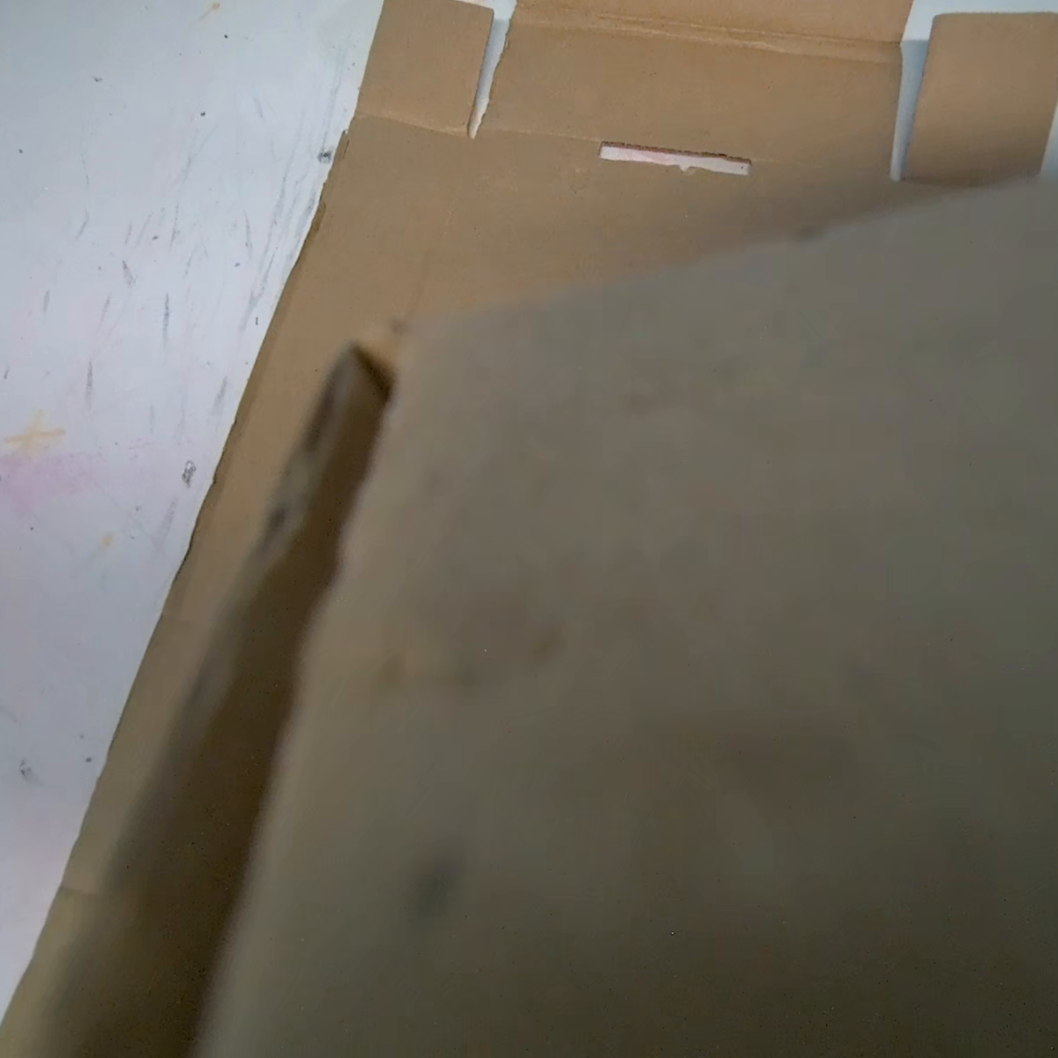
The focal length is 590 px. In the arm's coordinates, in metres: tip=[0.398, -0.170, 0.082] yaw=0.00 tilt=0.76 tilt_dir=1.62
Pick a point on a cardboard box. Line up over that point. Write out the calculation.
Cardboard box: at (458, 222)
Spot straight below the gripper: (615, 856)
Gap right in the image ≈ -0.056 m
Gap up in the image ≈ 0.205 m
Image right, in the arm's axes = (cos(yaw), sin(yaw)) = (cos(0.00), sin(0.00)) = (1.000, 0.000)
Image up, in the arm's axes = (-sin(yaw), cos(yaw)) = (0.000, 1.000)
Move = gap right × image right + gap up × image up = -0.056 × (1.000, 0.000) + 0.205 × (0.000, 1.000) = (-0.056, 0.205) m
Goal = tip + move = (0.398, -0.170) + (-0.056, 0.205) = (0.342, 0.035) m
Distance to move = √((-0.056)² + 0.205²) = 0.213 m
Lined up already (within 0.02 m)? 0.213 ≥ 0.02, so no
